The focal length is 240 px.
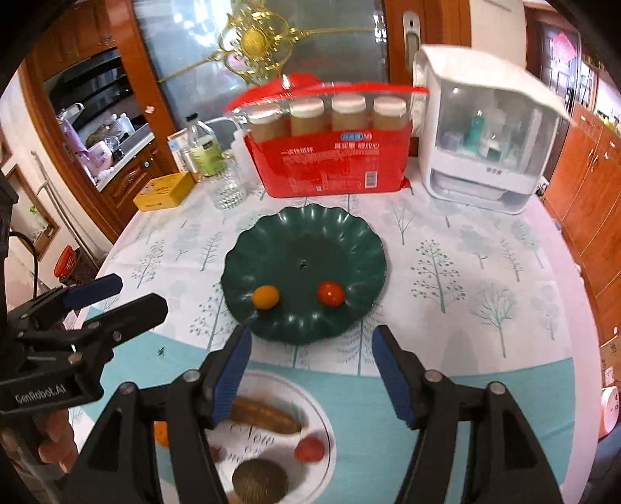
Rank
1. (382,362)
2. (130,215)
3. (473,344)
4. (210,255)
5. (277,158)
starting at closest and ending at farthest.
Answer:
(382,362), (473,344), (277,158), (210,255), (130,215)

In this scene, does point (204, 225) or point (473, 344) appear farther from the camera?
point (204, 225)

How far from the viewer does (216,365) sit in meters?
0.083

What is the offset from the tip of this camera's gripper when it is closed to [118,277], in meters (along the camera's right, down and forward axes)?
(-0.167, -0.027, 0.024)

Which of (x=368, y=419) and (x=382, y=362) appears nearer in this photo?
(x=382, y=362)

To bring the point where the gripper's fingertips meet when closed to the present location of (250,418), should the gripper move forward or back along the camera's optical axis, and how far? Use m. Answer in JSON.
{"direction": "forward", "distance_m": 0.087}

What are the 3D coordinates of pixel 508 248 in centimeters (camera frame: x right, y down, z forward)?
(35.5, -3.2, 31.9)

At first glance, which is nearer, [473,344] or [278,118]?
[473,344]

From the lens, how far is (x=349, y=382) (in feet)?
0.837

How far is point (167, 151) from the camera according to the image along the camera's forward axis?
0.580m

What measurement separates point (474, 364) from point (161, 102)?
898 mm

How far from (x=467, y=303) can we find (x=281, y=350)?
266mm

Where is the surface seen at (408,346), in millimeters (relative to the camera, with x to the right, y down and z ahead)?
(121, 100, 268)

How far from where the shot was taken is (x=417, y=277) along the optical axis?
1.056 feet

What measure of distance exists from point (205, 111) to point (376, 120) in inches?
19.24

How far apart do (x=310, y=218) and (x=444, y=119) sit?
29.0 cm

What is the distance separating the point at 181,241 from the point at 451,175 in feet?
1.779

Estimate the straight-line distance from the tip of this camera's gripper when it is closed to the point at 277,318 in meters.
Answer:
0.188

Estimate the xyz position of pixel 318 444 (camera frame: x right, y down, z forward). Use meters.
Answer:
(0.007, 0.187, 0.198)

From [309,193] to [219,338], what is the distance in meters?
0.311

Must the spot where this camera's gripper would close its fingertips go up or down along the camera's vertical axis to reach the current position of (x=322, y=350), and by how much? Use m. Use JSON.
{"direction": "down", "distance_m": 0.068}

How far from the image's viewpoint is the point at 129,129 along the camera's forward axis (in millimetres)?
1071

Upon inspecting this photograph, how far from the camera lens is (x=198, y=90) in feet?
1.488

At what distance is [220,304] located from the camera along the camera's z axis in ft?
1.131

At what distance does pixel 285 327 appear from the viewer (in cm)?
29.6

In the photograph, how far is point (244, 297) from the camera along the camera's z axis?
329 millimetres

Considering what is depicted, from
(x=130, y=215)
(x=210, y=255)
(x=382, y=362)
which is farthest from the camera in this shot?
(x=130, y=215)
